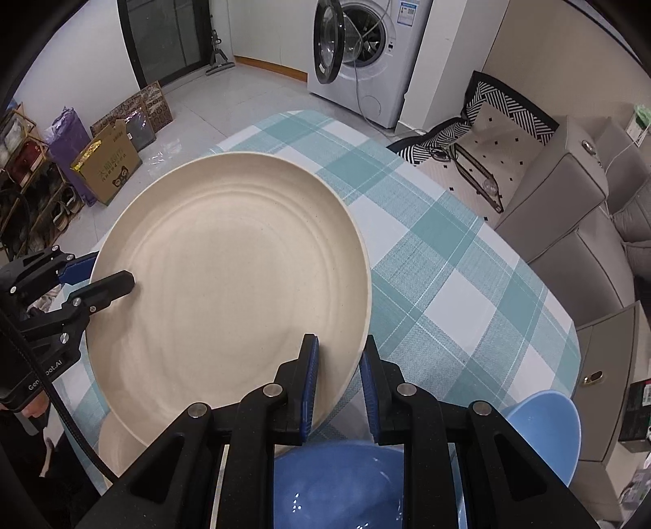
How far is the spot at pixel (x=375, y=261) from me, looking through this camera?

0.281m

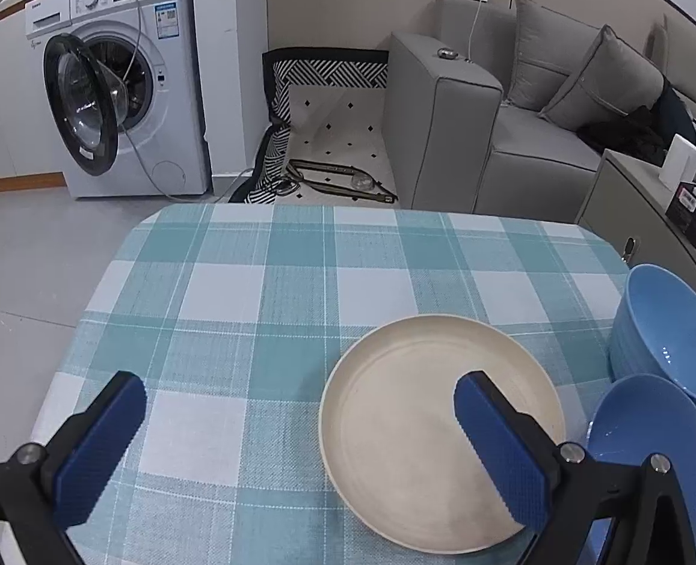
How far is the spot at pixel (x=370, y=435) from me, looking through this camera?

0.260m

